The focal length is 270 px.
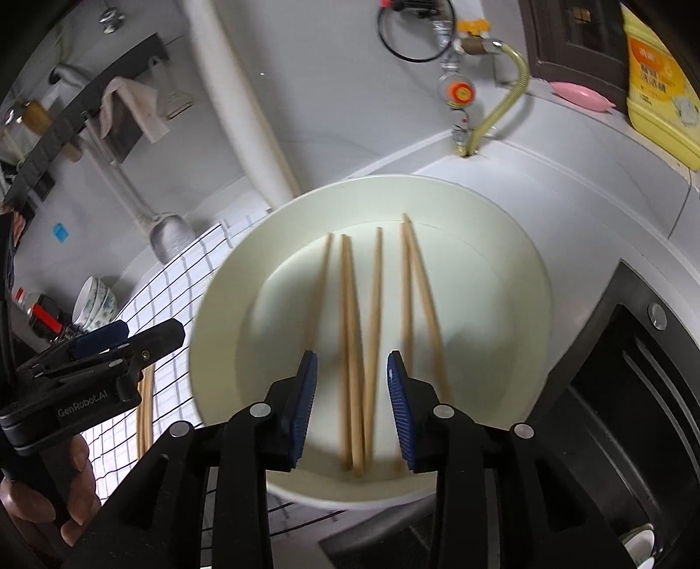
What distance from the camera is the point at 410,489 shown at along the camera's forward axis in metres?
0.110

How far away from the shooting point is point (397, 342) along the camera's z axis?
21.4 centimetres

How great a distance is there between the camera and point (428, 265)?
0.249 meters

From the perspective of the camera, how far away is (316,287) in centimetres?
27.3

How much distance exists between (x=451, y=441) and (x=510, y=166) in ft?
1.450

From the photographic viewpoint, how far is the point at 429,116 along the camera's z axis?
346 mm

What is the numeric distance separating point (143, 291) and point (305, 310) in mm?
382

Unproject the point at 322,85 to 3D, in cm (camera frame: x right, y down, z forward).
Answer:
(-3.5, -25.6, 24.8)

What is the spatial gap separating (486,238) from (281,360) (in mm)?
219

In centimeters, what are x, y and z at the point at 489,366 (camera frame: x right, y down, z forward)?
(10.4, 5.1, 18.0)

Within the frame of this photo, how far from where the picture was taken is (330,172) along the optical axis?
33.8cm

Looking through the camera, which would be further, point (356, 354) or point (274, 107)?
point (274, 107)

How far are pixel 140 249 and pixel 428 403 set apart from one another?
64.5 cm

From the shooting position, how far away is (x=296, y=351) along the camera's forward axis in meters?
0.238

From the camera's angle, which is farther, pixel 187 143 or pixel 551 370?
pixel 187 143

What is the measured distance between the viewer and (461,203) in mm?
229

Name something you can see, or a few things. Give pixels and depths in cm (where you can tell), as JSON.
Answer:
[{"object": "dark stove", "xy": [635, 372]}, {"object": "basin", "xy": [210, 315], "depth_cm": 23.2}]

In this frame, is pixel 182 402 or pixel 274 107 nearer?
pixel 274 107
